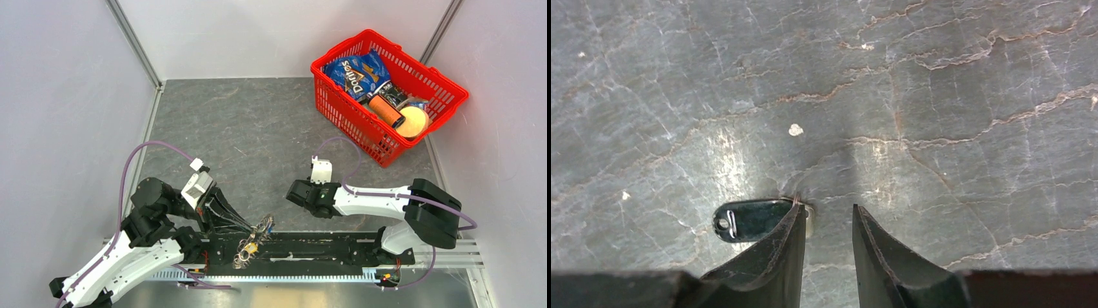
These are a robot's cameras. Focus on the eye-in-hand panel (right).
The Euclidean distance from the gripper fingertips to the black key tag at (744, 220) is 5.1 centimeters.
